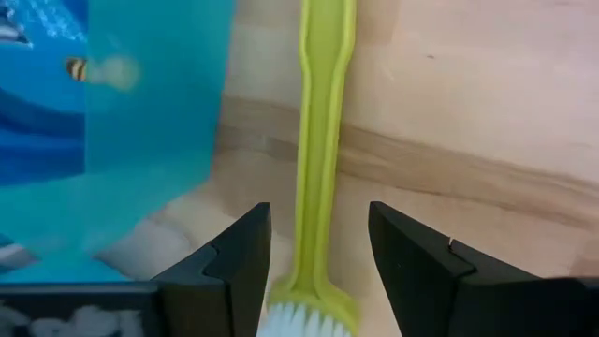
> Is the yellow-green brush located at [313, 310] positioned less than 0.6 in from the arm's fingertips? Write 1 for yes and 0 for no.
0
